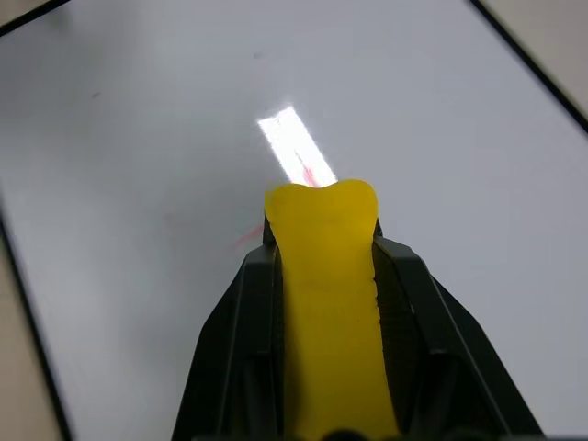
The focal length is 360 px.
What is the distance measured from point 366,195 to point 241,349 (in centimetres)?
5.8

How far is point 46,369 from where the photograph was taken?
13.3 centimetres

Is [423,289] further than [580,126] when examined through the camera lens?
No

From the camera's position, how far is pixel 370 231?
0.317ft

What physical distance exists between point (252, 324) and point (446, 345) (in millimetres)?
34

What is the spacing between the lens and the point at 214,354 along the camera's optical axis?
62 mm

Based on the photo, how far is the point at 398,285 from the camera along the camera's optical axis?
7.3cm

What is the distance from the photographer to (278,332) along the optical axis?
6.7cm

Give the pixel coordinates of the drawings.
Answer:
(313, 174)

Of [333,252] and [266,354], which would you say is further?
[333,252]

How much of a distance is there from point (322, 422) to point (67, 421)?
0.11 meters

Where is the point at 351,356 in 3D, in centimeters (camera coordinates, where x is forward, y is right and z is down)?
(8.1, 1.4, 3.1)

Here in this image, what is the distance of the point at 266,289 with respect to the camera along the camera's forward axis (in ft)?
0.23

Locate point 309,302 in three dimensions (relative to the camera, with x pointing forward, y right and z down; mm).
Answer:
(86, 5, 20)

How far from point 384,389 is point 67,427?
11.7cm

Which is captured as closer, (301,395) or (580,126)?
(301,395)

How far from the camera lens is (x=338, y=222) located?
3.80 inches

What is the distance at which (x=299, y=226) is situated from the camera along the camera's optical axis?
0.10m
